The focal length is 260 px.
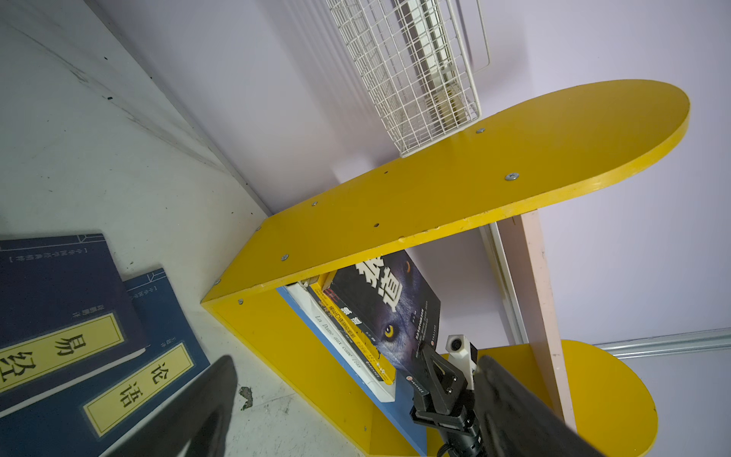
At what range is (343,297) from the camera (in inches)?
11.26

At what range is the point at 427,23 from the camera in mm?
317

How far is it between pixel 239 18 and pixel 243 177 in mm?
250

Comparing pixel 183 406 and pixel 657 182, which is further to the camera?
pixel 657 182

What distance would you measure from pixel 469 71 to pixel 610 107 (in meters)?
0.14

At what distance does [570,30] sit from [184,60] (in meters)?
0.55

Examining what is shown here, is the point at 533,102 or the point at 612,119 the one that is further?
the point at 533,102

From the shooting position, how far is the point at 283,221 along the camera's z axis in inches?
17.69

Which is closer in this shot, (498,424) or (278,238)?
(498,424)

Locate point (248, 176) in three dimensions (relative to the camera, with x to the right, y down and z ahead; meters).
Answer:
(-0.223, -0.093, 0.520)

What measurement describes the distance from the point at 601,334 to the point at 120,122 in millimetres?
1090

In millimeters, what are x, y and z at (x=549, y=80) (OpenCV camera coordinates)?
(268, -189, 360)

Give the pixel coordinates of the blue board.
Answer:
(404, 410)

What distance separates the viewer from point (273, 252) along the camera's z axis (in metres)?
0.37

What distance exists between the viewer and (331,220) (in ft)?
1.16

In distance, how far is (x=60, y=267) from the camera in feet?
0.81

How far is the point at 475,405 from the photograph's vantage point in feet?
0.32

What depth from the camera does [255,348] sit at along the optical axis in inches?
15.83
